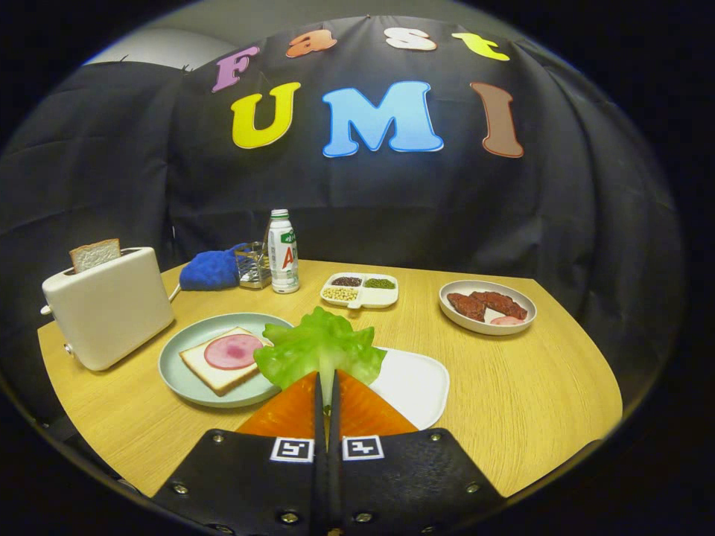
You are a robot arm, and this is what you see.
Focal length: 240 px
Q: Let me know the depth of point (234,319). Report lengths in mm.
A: 333 millimeters
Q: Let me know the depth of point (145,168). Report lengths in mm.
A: 695 millimeters
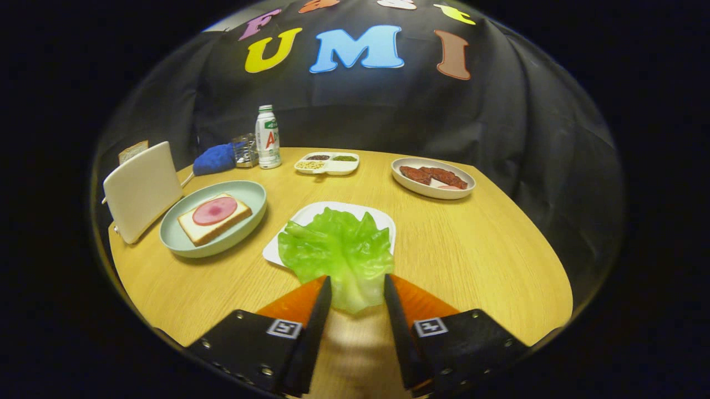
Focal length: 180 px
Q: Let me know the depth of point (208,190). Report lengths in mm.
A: 293 millimeters
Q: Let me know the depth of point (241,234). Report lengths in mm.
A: 199 millimeters
